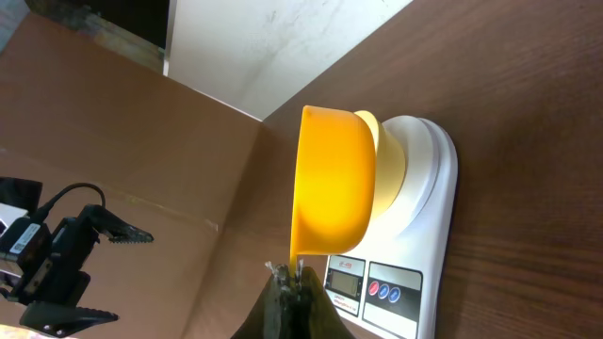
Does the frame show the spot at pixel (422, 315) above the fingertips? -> no
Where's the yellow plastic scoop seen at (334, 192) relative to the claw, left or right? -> right
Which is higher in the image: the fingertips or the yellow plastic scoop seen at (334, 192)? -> the yellow plastic scoop seen at (334, 192)
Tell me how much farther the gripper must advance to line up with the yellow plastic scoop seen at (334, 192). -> approximately 2.1 cm
